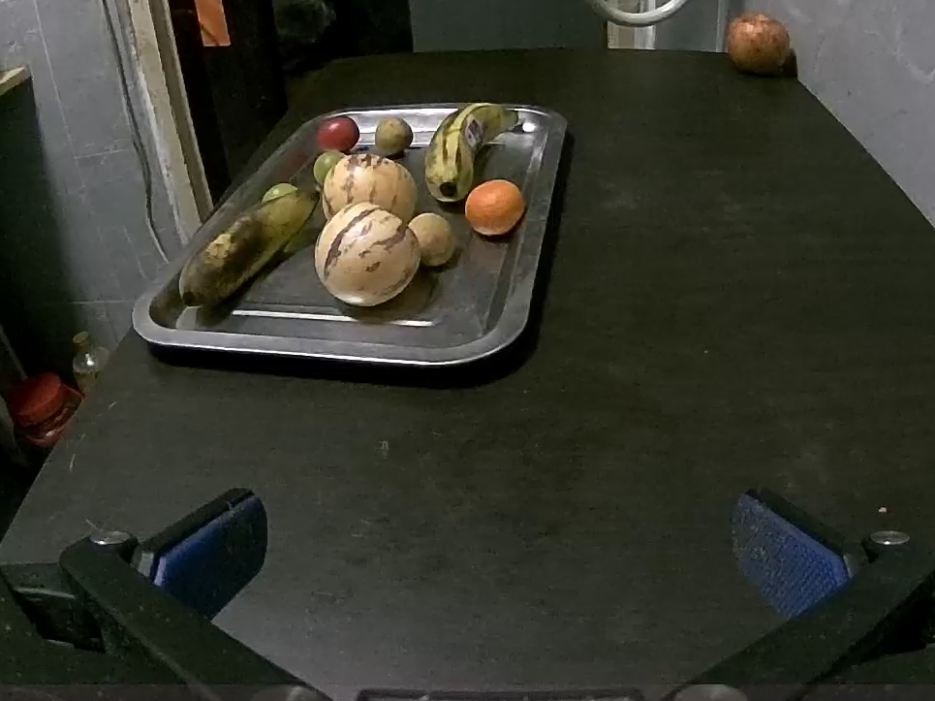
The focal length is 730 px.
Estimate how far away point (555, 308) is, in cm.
35.5
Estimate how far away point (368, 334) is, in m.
0.346
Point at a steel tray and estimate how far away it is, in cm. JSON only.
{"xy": [492, 332], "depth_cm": 32.0}
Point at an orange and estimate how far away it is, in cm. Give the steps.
Position in the image: (492, 207)
Opposite edges: (473, 230), (517, 186)
Size in pixels = √((517 - 473)² + (230 - 186)²) = 62 px
Real size ≈ 3.4 cm
Distance = focal length · real size / size in pixels = 730 · 3.4 / 62 = 40.0 cm
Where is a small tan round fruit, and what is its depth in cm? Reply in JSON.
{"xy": [434, 238], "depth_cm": 37.8}
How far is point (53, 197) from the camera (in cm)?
109.4
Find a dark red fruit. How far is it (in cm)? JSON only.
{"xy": [334, 132], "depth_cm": 51.0}
